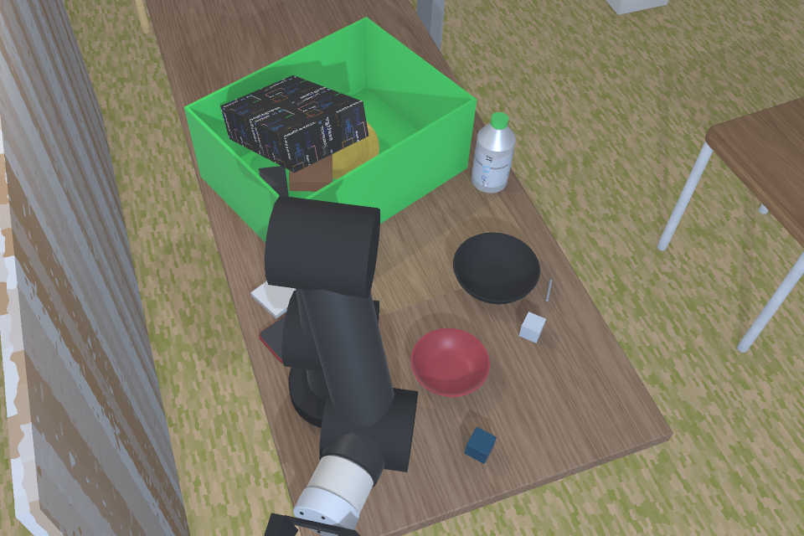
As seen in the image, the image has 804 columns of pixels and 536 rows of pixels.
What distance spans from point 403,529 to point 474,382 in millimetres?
249

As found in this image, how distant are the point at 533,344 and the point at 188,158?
5.256ft

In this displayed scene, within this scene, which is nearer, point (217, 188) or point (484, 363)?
point (484, 363)

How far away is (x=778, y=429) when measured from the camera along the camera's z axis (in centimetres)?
203.9

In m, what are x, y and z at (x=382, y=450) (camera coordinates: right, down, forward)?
(-0.025, 0.234, 1.025)

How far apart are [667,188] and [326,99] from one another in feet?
5.012

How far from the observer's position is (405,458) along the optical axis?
1.026 metres

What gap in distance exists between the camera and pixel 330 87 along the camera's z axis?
5.155ft

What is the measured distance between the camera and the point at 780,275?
233.9 centimetres

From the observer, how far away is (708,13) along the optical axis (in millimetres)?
3098

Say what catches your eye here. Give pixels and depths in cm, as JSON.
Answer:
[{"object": "tile", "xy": [273, 298], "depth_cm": 131.9}]

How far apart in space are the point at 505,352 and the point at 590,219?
1.260m

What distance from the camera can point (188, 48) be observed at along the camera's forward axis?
1.713 m

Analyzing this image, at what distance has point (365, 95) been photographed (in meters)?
1.637

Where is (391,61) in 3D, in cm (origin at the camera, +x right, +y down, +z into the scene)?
(-2.0, -39.3, 152.4)

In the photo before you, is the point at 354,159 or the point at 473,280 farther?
the point at 354,159

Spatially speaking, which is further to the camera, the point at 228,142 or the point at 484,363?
the point at 228,142

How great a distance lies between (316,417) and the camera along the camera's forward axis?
1.168 m
